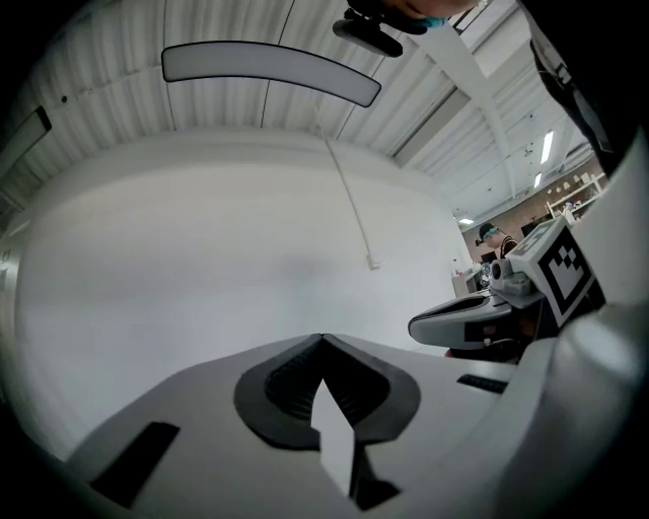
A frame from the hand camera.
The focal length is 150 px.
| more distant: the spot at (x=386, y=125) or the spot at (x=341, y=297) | spot at (x=386, y=125) |
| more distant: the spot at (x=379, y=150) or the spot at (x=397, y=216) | spot at (x=379, y=150) |
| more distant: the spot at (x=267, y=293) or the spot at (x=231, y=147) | spot at (x=231, y=147) |
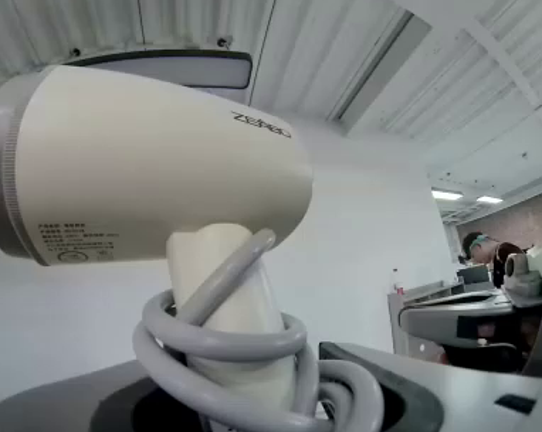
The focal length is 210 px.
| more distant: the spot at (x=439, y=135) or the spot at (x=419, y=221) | spot at (x=439, y=135) |
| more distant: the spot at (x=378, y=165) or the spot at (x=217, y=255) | spot at (x=378, y=165) |
